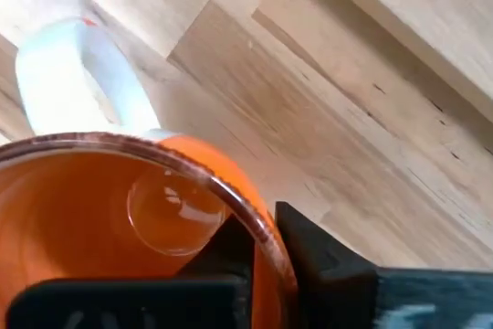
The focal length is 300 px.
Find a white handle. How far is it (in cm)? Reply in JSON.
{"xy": [70, 48], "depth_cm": 15.4}
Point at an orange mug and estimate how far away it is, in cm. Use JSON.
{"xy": [42, 233], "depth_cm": 10.4}
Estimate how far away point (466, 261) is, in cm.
16.4
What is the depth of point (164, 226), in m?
0.133
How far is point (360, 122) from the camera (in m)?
0.156
